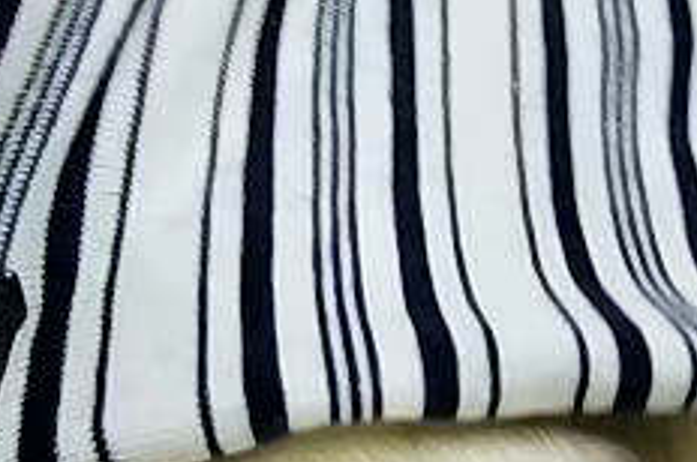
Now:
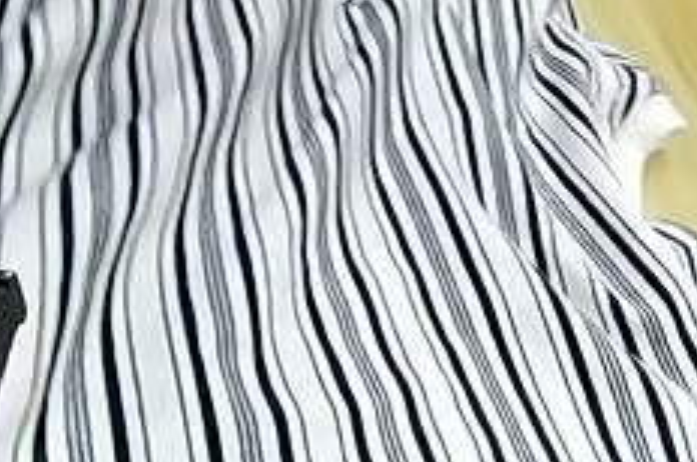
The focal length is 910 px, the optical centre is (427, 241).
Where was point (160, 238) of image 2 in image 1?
out of view
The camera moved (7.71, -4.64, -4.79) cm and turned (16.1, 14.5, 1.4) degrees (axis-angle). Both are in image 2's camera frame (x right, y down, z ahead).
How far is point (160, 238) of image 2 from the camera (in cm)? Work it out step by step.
Match in image 1: out of view, so can't triangulate
Depth: about 24.1 cm
